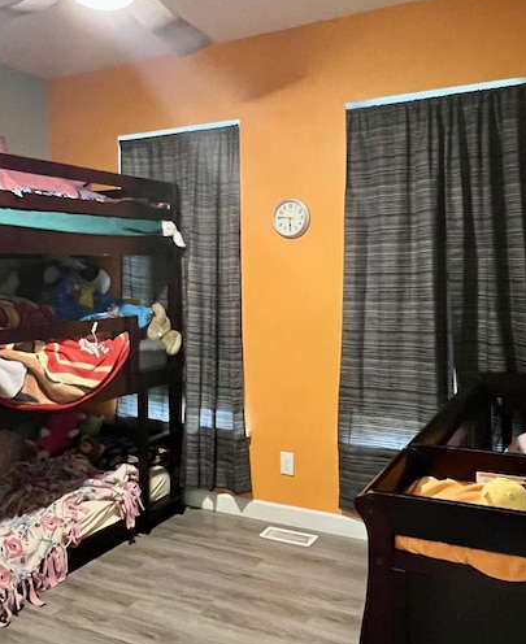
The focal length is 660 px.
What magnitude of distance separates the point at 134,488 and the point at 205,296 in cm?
107

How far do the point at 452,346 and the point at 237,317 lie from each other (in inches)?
44.4

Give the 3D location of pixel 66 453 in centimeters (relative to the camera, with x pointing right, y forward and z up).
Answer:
(-104, 347, -70)

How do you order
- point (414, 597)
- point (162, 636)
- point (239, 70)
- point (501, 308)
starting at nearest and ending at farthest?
point (414, 597)
point (162, 636)
point (501, 308)
point (239, 70)

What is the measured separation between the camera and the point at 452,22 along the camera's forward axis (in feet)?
9.73

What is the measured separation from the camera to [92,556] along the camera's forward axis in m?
3.05

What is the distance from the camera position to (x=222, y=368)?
359 cm

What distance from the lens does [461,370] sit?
300cm

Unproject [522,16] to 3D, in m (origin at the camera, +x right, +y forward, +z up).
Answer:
(1.08, 2.83, 1.28)

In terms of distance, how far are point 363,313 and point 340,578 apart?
47.7 inches

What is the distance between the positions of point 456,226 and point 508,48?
0.77 metres

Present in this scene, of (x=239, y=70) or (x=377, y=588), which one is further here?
(x=239, y=70)

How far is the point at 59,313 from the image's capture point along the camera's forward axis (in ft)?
11.0

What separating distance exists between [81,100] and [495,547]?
3.51 meters

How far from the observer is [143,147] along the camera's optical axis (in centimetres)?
374

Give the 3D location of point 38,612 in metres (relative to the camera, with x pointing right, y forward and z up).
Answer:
(-0.89, 2.60, -1.15)

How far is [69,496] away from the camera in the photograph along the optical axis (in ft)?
9.96

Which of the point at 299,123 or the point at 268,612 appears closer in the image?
the point at 268,612

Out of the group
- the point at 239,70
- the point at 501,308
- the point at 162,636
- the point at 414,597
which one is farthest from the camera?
the point at 239,70

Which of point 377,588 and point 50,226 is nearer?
point 377,588

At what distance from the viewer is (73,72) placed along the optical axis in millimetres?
3911

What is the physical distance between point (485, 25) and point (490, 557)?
2.38 meters

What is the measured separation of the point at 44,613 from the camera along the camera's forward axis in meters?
2.59
